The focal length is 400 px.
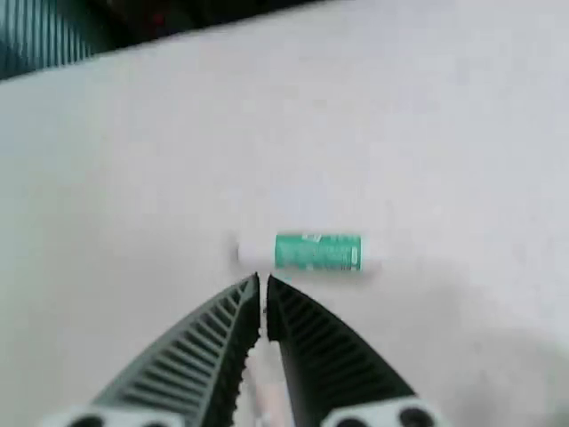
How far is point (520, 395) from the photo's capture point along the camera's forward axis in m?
0.204

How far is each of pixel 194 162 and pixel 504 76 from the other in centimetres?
20.4

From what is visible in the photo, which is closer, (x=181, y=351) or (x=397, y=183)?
(x=181, y=351)

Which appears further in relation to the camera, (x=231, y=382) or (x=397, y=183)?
(x=397, y=183)

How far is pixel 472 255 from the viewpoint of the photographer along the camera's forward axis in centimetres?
22.9

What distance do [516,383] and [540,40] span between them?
202mm

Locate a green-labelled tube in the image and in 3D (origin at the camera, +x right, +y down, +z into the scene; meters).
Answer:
(317, 253), at (0.024, 0.025, 0.230)

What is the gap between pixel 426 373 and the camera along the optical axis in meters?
0.212

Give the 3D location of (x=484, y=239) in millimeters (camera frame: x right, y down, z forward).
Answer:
(118, 17, 230)

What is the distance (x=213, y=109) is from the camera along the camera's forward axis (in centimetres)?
28.4

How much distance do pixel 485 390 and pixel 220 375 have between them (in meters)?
0.174

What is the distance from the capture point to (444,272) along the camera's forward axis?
230 mm

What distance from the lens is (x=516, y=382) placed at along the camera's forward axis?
20.6cm

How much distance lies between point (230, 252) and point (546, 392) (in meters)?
0.185

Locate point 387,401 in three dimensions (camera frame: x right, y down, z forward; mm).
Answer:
(22, 39, 81)

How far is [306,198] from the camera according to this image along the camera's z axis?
0.257m

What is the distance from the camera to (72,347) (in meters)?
0.249
